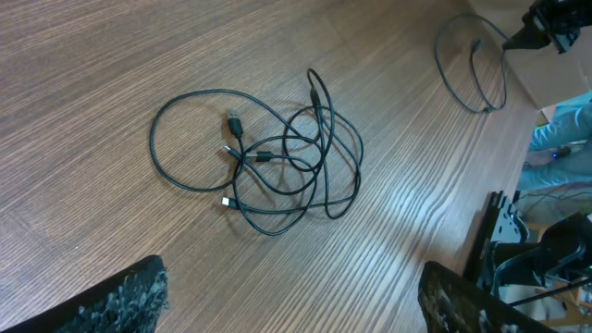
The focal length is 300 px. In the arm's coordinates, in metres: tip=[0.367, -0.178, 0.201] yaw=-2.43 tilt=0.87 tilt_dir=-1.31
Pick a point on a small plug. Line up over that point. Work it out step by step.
Small plug: pixel (235, 125)
Going straight down, the gripper lands at: (189, 264)
Gap right in the image ≈ 0.032 m
Gap up in the image ≈ 0.146 m
Image right, in the arm's axes = (cos(yaw), sin(yaw)) = (cos(-2.43), sin(-2.43)) = (-0.757, -0.653)
Image up, in the arm's axes = (-sin(yaw), cos(yaw)) = (0.653, -0.757)
Move = gap right · image right + gap up · image up = 0.032 · (-0.757, -0.653) + 0.146 · (0.653, -0.757) = (0.071, -0.131) m
Target = tip + move = (0.367, -0.178) + (0.071, -0.131) = (0.438, -0.309) m
Length of the move = √(0.071² + (-0.131)²) = 0.149 m
Lined up already (within 0.02 m)? 0.149 ≥ 0.02, so no
